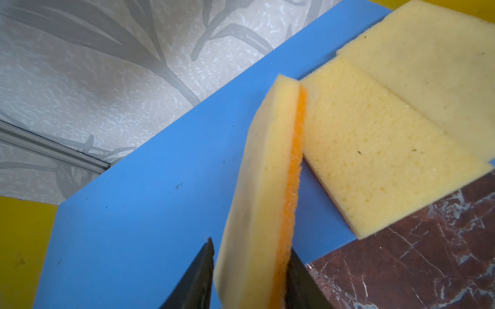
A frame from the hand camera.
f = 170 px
From the camera's perspective, is 'to the right of the pale yellow rectangular foam sponge @ (x=385, y=161)' a wrong description of where the orange-faced sponge @ (x=269, y=205) is?
=> Yes.
Would cropping away the right half of this picture keep the pale yellow rectangular foam sponge @ (x=385, y=161) in view?
=> No.
